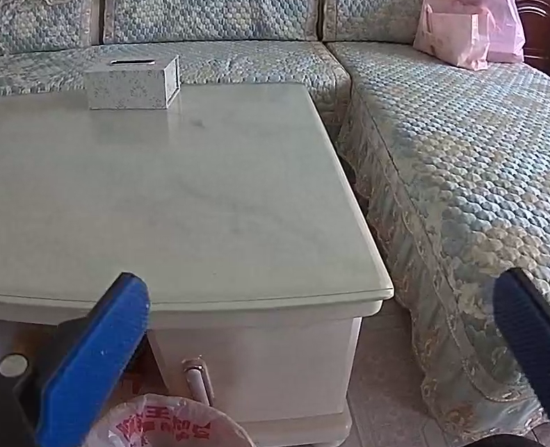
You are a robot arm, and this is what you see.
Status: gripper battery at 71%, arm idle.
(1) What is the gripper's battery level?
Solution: 71%
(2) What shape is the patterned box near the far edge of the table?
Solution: It is a rectangular box.
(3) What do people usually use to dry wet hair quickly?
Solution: A hair dryer
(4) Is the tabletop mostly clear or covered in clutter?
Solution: The tabletop is mostly clear, with just one box on it.
(5) Report the point-to-point distance between the quilted corner sofa @ (498,156) and the surface at (14,176). I need it in cm.
Solution: 91.9 cm
(6) Say the depth of the surface at (409,58). I need it in cm.
Solution: 146.5 cm
(7) The quilted corner sofa @ (498,156) and the surface at (188,340): which one is nearer to the camera?
Solution: The surface at (188,340)
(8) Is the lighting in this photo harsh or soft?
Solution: The lighting is soft and fairly even, with no harsh shadows.
(9) Estimate the distance that separates the surface at (188,340) and the surface at (103,379). I need it in cm.
Solution: 43.8 cm
